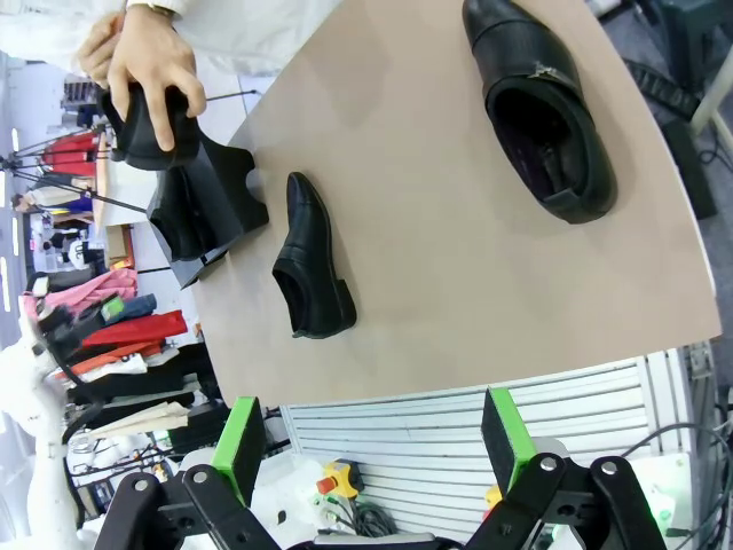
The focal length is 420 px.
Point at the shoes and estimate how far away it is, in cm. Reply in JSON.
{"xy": [309, 257], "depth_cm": 60.9}
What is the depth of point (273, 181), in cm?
76.2
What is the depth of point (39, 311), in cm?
58.5
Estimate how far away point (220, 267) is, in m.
1.005
